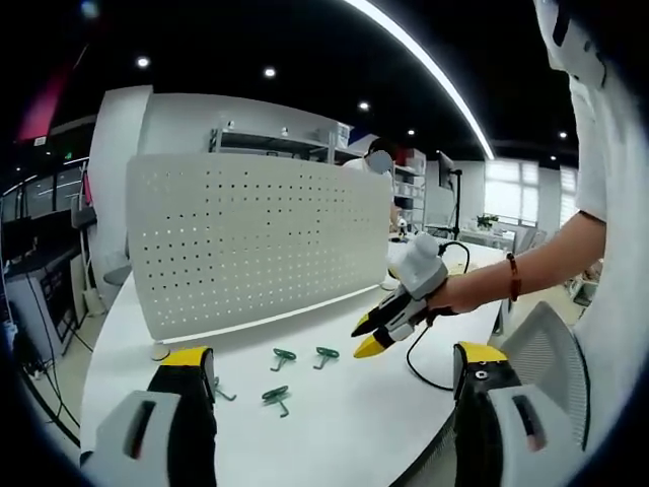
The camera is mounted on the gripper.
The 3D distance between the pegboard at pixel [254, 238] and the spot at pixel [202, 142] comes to 261 centimeters.
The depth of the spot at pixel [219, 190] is 35 centimeters.
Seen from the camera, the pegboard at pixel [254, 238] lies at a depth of 42 centimeters.
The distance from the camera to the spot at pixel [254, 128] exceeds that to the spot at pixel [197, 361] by 245 centimeters.
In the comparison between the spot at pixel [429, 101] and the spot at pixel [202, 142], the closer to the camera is the spot at pixel [202, 142].
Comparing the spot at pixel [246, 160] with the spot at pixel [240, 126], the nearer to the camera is the spot at pixel [246, 160].
